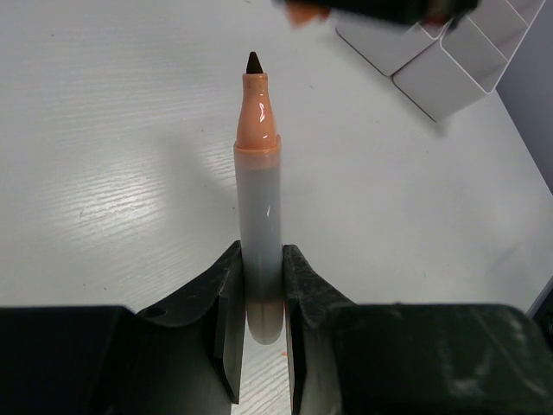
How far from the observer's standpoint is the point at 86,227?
205mm

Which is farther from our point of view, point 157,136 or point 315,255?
point 315,255

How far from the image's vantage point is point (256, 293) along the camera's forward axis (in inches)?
4.43

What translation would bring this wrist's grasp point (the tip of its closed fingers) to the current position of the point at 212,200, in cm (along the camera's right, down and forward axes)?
(-4.3, -2.5, 10.3)

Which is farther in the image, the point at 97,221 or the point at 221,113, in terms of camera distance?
the point at 221,113

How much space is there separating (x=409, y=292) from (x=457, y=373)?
32.2 cm

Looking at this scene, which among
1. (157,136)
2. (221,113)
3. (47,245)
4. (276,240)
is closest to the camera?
(276,240)

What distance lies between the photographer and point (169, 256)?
0.737 ft

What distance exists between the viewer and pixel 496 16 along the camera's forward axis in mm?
409

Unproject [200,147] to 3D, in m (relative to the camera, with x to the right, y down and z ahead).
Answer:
(-0.061, -0.050, 0.260)

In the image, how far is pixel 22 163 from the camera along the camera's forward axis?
0.20m

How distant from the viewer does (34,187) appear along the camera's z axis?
7.76 inches

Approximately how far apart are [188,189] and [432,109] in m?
0.34

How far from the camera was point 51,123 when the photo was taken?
212 mm

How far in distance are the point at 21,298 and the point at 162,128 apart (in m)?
0.14

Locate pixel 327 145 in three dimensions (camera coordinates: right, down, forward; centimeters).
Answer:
(4.8, -6.5, 33.1)

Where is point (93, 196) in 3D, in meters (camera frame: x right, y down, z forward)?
(-0.117, -0.010, 0.212)

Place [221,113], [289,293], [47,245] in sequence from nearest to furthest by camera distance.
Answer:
[289,293] → [47,245] → [221,113]

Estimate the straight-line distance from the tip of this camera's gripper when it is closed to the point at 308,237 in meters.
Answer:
0.14

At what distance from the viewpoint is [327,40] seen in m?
0.38

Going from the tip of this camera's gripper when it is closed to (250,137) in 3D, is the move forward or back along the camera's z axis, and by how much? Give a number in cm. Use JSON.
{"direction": "back", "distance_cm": 5.2}

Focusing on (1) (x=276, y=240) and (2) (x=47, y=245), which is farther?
(2) (x=47, y=245)

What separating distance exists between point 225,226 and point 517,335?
0.23 meters

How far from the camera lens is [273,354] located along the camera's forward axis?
51 millimetres

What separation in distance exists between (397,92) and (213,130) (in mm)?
266

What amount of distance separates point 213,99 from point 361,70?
8.11 inches

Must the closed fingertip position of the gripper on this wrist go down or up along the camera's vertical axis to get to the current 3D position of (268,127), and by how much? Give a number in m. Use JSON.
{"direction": "up", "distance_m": 0.041}
